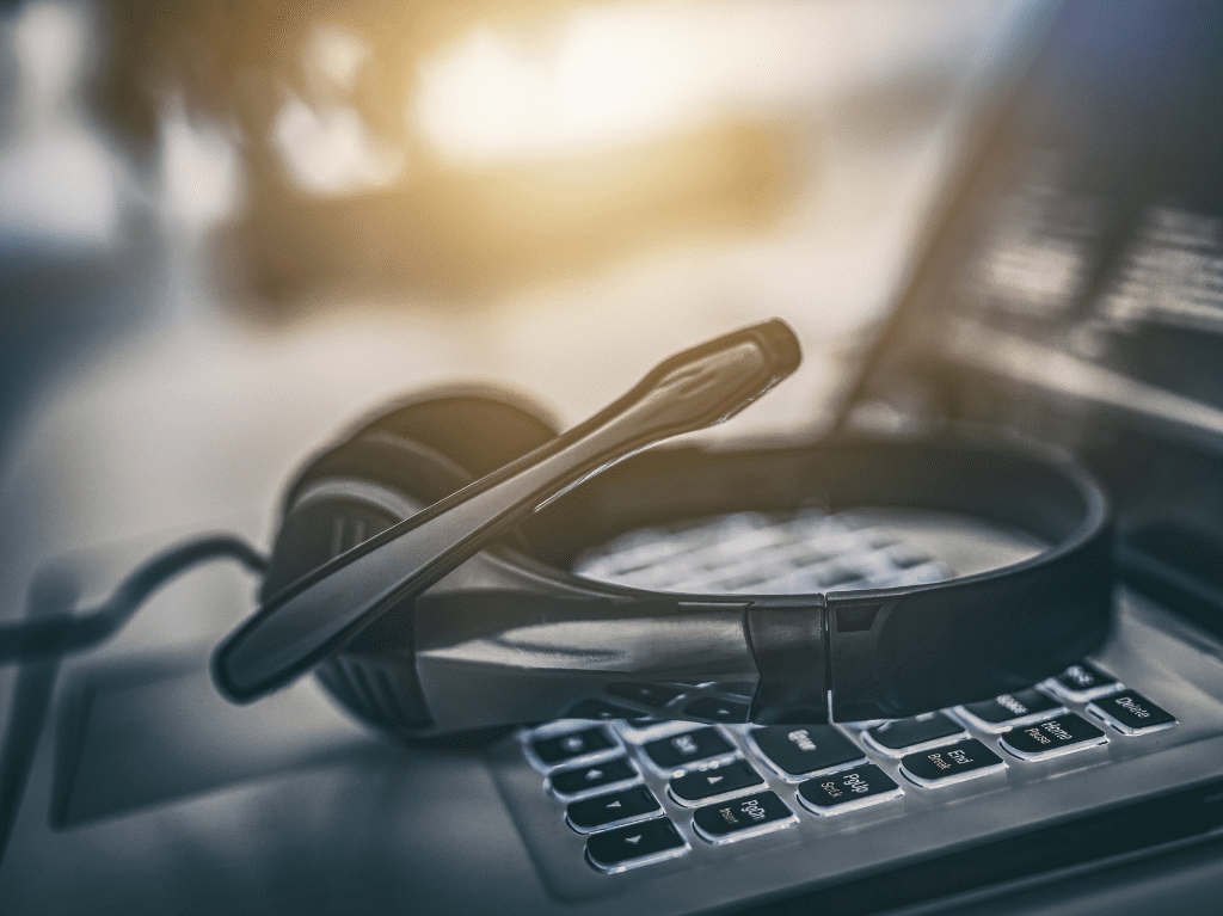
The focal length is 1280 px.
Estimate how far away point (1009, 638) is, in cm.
22.9
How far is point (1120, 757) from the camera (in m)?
0.218
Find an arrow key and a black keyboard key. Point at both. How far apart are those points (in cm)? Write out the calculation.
Arrow key: at (634, 846), depth ≈ 21.0 cm
Black keyboard key: at (805, 750), depth ≈ 22.9 cm
Difference in the image plane ≈ 3.3 cm
Depth difference = 22.9 - 21.0 = 1.9 cm
Total distance = sqrt(difference in the image plane^2 + depth difference^2) = sqrt(3.3^2 + 1.9^2) = 3.8 cm
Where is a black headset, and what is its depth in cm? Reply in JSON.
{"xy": [549, 639], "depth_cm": 23.3}
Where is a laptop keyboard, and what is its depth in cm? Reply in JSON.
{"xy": [787, 769], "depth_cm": 22.4}
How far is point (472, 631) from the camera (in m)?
0.234
